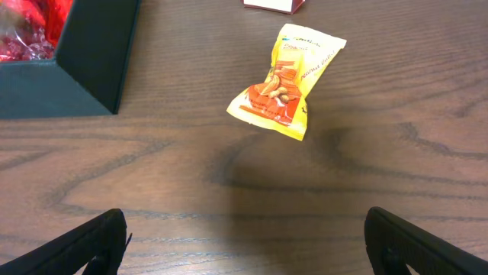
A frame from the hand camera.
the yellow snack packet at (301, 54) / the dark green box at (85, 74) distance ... 17.5cm
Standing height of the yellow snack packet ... 3.8cm
